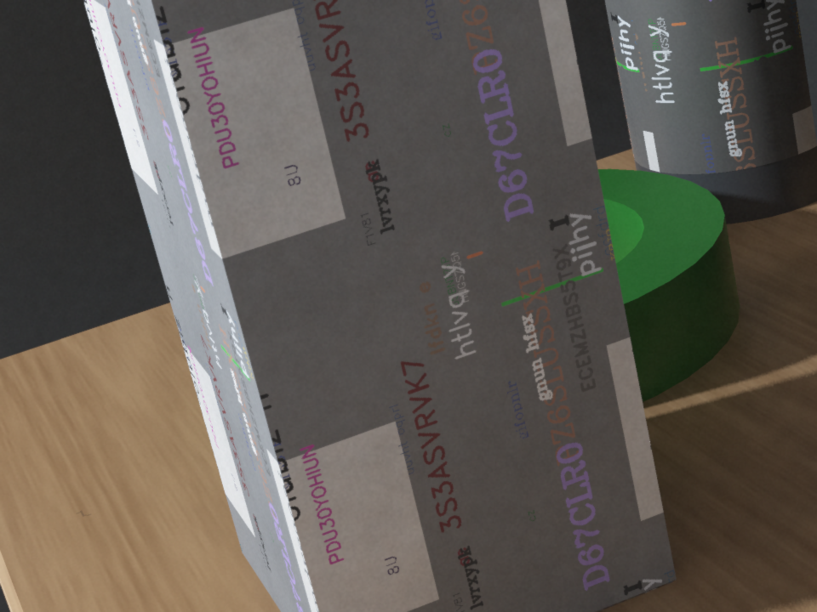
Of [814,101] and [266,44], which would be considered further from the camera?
[814,101]

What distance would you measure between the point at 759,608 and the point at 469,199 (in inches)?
3.54

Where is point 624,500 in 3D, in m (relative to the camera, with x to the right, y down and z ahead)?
(0.038, 0.035, 0.326)

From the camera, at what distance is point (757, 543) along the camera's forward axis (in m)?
0.341

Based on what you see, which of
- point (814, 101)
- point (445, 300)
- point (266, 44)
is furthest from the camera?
point (814, 101)

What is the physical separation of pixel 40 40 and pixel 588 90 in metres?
0.188

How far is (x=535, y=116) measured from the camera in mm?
299

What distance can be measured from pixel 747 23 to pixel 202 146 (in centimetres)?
23.5

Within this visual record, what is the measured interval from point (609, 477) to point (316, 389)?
5.8 centimetres

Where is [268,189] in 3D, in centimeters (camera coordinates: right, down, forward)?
(-2.2, -1.8, 28.7)

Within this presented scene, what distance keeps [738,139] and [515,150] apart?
0.202 metres

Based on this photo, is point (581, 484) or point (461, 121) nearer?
point (461, 121)

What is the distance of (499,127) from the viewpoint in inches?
11.72

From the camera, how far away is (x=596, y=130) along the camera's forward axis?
0.635 m

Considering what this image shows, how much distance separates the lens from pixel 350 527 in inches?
12.14

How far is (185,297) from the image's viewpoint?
338 millimetres

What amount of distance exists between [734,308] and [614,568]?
122 mm

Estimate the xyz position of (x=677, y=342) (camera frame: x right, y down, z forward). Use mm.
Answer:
(60, 8, 410)

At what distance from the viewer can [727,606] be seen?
0.324m

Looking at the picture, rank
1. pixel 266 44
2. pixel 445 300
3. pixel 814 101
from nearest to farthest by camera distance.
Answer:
1. pixel 266 44
2. pixel 445 300
3. pixel 814 101

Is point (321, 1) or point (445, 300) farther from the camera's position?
point (445, 300)

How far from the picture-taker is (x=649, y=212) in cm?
45.0

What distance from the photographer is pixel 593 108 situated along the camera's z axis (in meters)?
0.633
